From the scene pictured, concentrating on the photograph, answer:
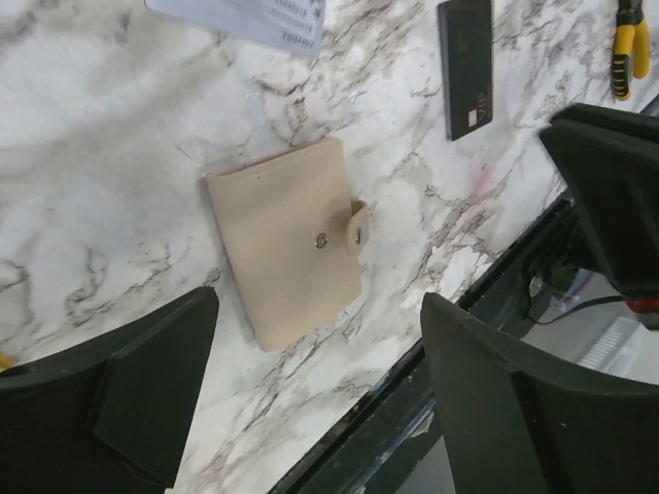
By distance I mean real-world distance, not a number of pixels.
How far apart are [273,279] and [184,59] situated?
4.35 inches

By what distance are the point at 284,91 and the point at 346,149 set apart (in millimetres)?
53

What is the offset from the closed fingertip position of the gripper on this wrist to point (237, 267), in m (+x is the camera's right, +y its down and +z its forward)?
(-0.041, -0.011, 0.052)

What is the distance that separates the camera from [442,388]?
0.390 feet

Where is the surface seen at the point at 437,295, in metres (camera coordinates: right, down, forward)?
(0.036, 0.015, 0.137)

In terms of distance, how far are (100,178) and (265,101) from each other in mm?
84

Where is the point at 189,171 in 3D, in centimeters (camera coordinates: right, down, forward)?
(-6.6, -3.7, 18.6)

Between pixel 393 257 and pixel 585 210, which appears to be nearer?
pixel 585 210

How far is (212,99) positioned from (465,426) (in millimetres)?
166

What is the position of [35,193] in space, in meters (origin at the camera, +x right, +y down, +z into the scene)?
(-0.113, -0.022, 0.152)

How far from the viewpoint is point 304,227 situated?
0.704ft

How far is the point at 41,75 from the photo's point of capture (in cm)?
14.3

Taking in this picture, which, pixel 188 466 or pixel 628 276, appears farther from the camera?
pixel 188 466

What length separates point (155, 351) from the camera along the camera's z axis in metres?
0.101

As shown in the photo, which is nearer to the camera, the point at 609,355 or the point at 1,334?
the point at 1,334

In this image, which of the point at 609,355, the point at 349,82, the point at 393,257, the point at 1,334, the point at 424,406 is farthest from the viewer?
the point at 609,355

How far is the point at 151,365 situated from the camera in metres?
0.099

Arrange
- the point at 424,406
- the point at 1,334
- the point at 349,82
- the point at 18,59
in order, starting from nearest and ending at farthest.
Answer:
the point at 18,59, the point at 1,334, the point at 349,82, the point at 424,406

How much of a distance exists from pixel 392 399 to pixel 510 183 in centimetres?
22.5

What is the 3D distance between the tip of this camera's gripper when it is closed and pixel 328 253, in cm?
8.5

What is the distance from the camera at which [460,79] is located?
0.923ft

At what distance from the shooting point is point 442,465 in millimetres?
460

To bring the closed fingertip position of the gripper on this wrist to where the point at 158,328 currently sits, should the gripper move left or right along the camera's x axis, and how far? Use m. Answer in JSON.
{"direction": "left", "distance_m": 0.038}

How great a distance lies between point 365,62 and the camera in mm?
229

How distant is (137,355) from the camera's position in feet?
0.300

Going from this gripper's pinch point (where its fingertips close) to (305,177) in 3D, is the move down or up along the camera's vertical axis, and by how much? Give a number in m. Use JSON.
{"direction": "up", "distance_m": 0.056}

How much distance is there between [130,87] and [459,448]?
0.568ft
